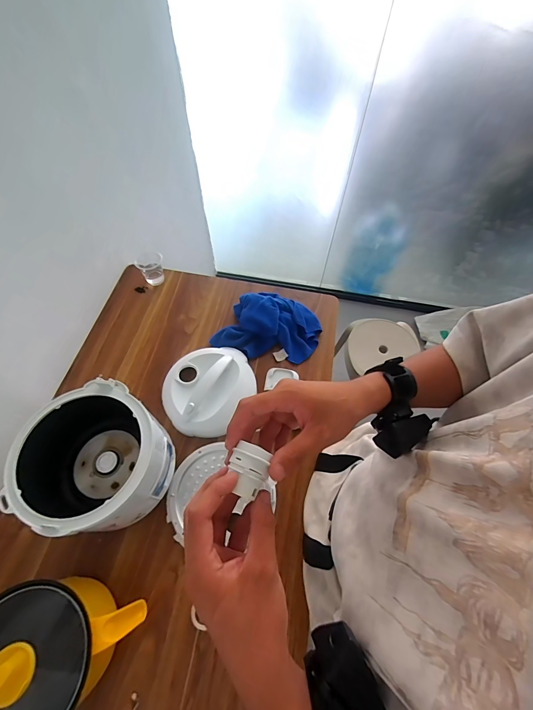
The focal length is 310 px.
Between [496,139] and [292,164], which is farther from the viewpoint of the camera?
[292,164]

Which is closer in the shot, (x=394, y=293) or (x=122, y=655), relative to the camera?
(x=122, y=655)

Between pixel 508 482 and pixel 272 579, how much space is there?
0.180 m

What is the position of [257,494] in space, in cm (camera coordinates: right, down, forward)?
(-0.8, 12.0, 26.8)

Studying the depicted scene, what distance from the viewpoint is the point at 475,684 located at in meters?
0.182

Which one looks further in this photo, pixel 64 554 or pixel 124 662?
pixel 64 554

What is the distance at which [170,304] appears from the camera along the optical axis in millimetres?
821

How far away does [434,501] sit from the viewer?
262 mm

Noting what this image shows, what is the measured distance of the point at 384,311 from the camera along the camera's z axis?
176.7 cm

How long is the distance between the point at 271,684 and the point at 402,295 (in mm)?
1739

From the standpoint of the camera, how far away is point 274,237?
5.044 feet

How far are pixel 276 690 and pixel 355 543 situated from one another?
14.7 cm

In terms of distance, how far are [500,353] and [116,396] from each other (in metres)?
0.525

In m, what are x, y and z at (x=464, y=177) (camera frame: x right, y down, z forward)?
(0.702, -0.632, 1.090)

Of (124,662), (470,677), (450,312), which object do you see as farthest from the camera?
(450,312)

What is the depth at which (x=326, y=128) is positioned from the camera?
1110 mm

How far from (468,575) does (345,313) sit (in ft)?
5.464

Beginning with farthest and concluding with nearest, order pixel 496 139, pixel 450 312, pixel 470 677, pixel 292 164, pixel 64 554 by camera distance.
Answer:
pixel 450 312 → pixel 292 164 → pixel 496 139 → pixel 64 554 → pixel 470 677

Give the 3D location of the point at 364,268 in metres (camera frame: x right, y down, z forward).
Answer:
(0.505, -0.447, 1.583)

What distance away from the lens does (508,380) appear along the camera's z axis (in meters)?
0.292

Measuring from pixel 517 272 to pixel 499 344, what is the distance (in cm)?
146.6

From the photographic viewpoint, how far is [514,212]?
1.158 metres

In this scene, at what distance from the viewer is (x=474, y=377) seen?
351 millimetres
